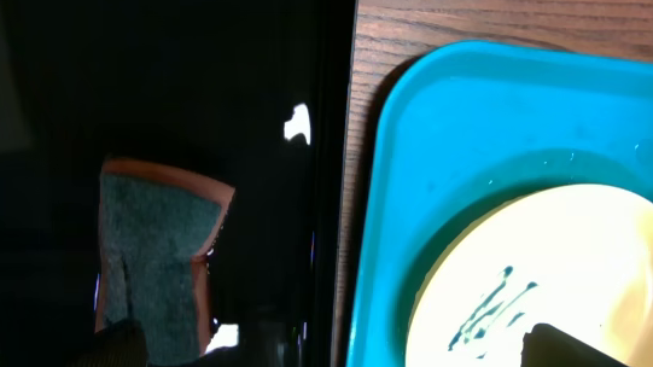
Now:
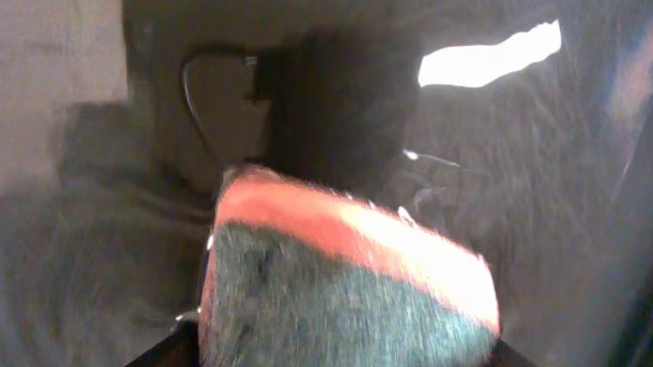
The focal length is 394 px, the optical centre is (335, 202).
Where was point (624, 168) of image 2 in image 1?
[283, 136]
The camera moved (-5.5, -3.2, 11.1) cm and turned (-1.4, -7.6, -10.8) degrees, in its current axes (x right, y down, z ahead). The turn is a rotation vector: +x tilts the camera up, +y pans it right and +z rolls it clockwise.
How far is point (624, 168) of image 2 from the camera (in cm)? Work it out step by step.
Match in image 1: (283, 136)
Lens distortion: small
Corrected for the turn = (283, 136) rotated by (1.4, 7.6, 10.8) degrees = (349, 123)
Parallax in x = 349 − 624 = -275 px
Pixels from centre = 349 − 335 = 14 px
Depth = (focal length × move right − pixels from centre × move ahead) ÷ parallax = (394 × (-5.5) − 14 × 11.1) ÷ (-275) = (-2167 − 155.4) ÷ (-275) = -2322.4 ÷ (-275) = 8.4 cm
